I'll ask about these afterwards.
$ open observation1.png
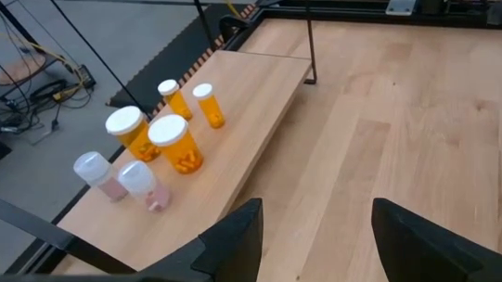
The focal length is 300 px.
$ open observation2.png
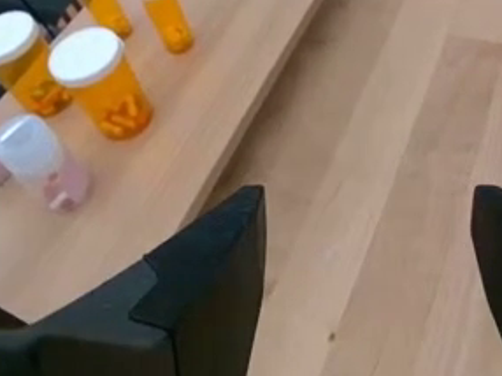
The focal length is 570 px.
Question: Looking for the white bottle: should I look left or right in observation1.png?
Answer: left

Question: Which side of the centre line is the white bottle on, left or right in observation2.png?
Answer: left

